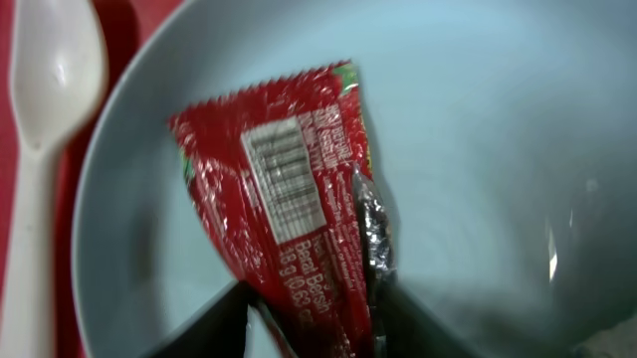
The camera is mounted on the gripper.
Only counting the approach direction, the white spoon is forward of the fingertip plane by 0.034 metres.
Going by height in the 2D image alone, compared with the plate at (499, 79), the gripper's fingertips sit lower.
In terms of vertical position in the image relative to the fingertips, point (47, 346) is further down.
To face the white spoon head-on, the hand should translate 0.080 metres to the left and 0.064 metres up.
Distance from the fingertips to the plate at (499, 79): 0.080 metres.
